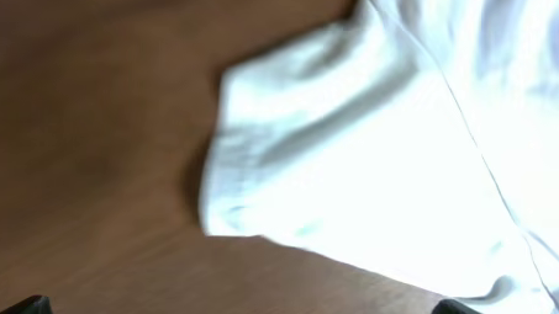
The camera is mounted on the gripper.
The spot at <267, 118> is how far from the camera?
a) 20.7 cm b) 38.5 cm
a
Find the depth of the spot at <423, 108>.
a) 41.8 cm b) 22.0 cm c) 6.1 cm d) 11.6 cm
b
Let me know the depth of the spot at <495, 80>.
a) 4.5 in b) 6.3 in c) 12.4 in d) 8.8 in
d
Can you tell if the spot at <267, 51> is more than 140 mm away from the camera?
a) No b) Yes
b
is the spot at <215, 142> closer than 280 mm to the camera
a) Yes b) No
a
